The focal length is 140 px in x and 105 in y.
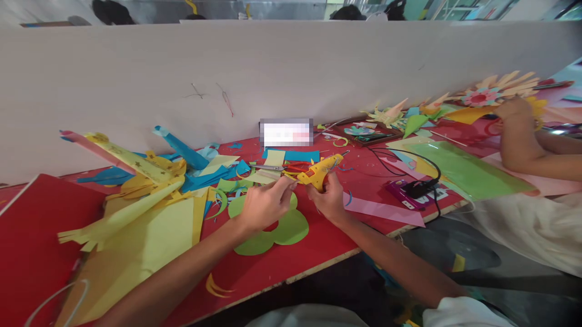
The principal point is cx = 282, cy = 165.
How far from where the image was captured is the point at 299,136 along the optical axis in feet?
1.877

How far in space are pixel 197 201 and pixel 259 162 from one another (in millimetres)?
238

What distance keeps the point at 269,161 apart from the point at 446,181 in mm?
566

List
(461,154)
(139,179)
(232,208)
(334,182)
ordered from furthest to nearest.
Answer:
(461,154) > (139,179) > (232,208) > (334,182)

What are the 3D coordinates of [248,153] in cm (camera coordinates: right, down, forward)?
(-12.9, -5.9, 54.7)

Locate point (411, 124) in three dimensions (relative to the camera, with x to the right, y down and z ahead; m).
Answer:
(0.559, -0.235, 0.625)

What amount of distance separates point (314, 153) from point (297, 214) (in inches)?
11.68

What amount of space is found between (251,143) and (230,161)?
0.139m

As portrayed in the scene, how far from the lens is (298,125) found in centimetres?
56.4

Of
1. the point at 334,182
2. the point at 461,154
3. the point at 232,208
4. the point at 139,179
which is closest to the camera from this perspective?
the point at 334,182

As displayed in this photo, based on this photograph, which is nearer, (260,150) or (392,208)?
(392,208)

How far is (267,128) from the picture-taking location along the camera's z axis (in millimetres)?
551

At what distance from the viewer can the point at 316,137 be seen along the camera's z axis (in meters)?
0.620

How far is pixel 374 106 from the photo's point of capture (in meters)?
0.715

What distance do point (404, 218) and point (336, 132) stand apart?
0.467m

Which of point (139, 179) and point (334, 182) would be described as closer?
point (334, 182)

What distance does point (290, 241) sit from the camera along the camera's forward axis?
319 millimetres

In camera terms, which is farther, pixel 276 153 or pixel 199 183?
pixel 276 153

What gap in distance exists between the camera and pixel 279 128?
552 mm

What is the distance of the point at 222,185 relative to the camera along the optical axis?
0.432 meters

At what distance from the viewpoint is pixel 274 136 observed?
56.0cm

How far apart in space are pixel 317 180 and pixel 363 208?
208 mm

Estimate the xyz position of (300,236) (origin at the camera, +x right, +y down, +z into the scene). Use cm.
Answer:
(4.2, 21.5, 32.6)
